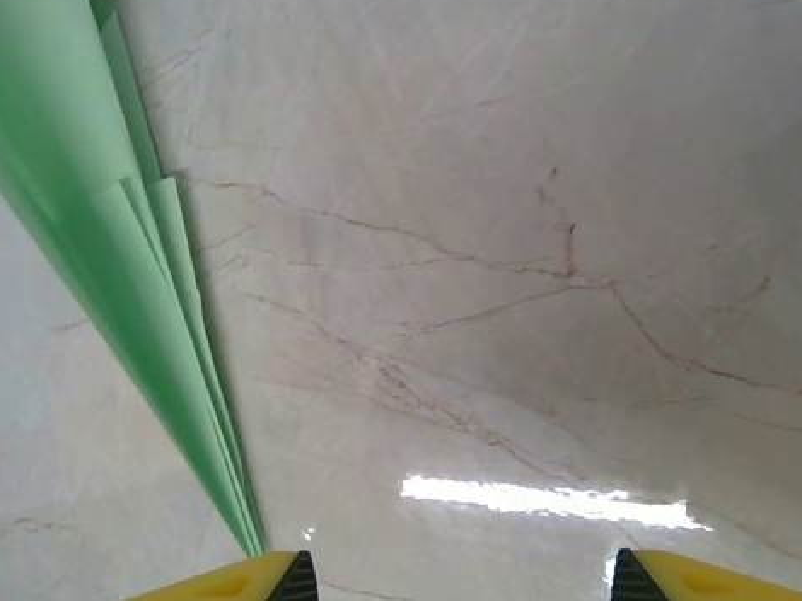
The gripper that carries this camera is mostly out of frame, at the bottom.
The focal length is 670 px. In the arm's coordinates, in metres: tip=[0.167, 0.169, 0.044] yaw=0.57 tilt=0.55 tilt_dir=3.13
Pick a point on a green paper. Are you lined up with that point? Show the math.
Green paper: at (11, 57)
Spot straight below the gripper: (554, 489)
Offset right in the image ≈ -0.146 m
Offset up in the image ≈ 0.093 m
Image right, in the arm's axes = (cos(yaw), sin(yaw)) = (cos(0.57), sin(0.57)) = (0.842, 0.540)
Image up, in the arm's axes = (-sin(yaw), cos(yaw)) = (-0.540, 0.842)
Move = offset right * image right + offset up * image up = -0.146 * (0.842, 0.540) + 0.093 * (-0.540, 0.842) = (-0.173, -0.001) m
Target = tip + move = (0.167, 0.169) + (-0.173, -0.001) = (-0.006, 0.168) m
Length of the move = sqrt((-0.173)^2 + (-0.001)^2) = 0.173 m
Lined up (within 0.02 m)? 0.173 >= 0.02, so no
